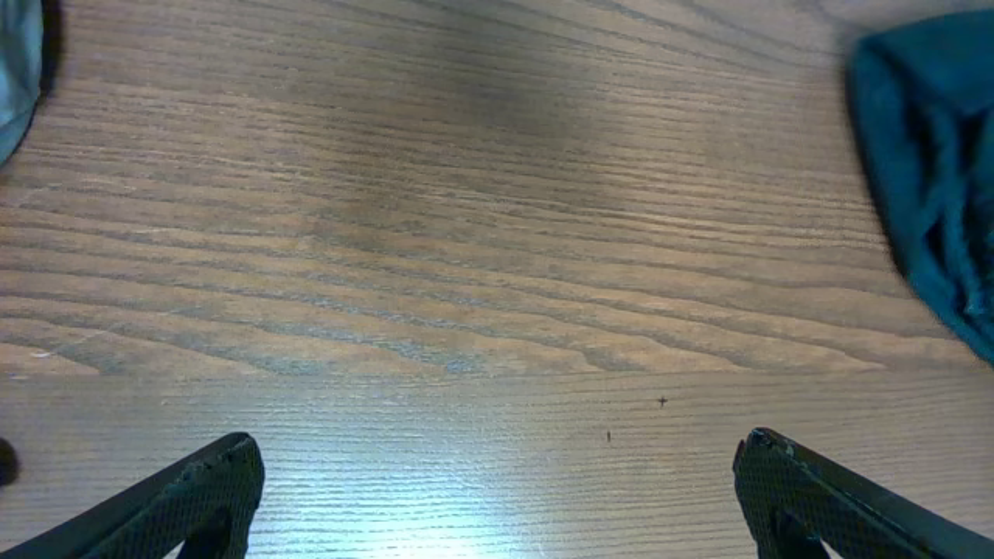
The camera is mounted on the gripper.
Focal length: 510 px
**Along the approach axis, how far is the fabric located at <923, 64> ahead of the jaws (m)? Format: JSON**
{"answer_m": 0.293}

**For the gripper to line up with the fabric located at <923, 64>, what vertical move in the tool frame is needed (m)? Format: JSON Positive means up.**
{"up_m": 0.055}

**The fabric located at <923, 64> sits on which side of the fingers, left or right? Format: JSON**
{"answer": "right"}

